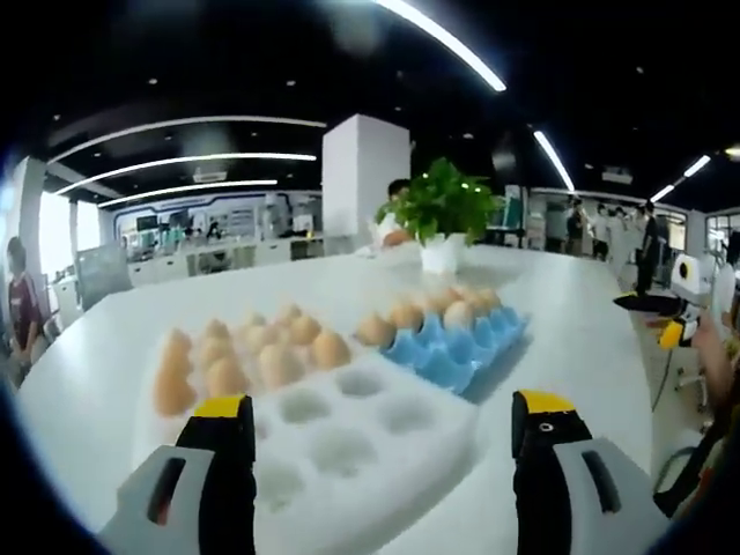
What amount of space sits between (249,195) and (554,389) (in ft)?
20.538

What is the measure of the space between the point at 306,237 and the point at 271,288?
235.8 cm

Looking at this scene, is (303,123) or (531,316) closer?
(531,316)

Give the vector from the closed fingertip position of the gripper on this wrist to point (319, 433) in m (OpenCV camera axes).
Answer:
(-0.037, 0.050, 0.015)

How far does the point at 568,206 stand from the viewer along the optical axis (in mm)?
4655

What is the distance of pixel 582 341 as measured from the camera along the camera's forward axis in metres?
0.276

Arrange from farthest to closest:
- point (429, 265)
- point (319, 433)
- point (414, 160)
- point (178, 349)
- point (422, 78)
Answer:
point (414, 160) → point (422, 78) → point (429, 265) → point (178, 349) → point (319, 433)

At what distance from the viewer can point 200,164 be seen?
3794 mm

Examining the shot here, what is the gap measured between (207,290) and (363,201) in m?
2.963

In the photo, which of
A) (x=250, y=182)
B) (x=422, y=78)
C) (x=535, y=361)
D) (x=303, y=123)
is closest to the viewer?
(x=535, y=361)

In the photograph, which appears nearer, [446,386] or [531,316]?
[446,386]

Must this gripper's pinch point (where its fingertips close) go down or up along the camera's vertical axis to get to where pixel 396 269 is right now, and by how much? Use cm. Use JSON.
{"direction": "up", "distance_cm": 9.4}

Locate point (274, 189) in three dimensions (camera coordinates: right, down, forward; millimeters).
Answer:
(-2553, -2319, 5373)

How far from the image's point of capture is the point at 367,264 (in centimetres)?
93.4

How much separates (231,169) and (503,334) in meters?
6.224

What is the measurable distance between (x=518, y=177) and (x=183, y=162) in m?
5.650

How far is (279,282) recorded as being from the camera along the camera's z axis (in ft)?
2.218

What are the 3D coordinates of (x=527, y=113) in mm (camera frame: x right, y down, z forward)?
(2300, -2593, 2561)

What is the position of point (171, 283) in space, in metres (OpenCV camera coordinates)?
(-0.771, 0.004, 0.677)

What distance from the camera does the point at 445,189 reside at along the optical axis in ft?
2.082

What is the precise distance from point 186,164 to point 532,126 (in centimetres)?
659.2

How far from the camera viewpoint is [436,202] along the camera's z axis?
611mm

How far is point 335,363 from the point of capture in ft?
0.706

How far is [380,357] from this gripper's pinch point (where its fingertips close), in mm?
106

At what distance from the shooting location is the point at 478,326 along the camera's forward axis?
11.23 inches

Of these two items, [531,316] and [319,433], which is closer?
[319,433]

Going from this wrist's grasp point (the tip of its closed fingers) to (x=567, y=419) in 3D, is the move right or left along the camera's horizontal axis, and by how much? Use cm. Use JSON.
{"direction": "right", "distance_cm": 7.5}
